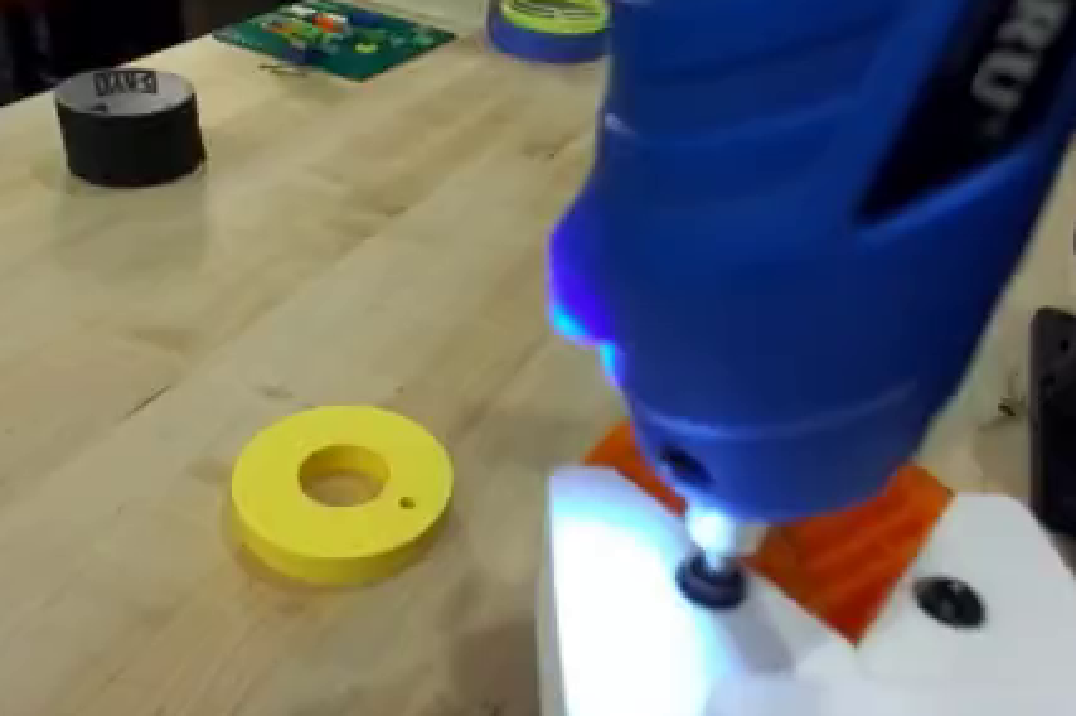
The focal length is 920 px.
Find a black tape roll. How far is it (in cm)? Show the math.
Position in the image: (129, 124)
Edges: (61, 136), (198, 116)
Apparent span = √((198 - 61)² + (136 - 116)²) = 138 px
Actual span ≈ 8.2 cm
Distance = focal length × actual span / apparent span = 920 × 8.2 / 138 = 54.7 cm
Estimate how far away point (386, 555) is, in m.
0.344
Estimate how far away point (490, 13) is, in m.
0.886
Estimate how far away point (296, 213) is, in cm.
57.3
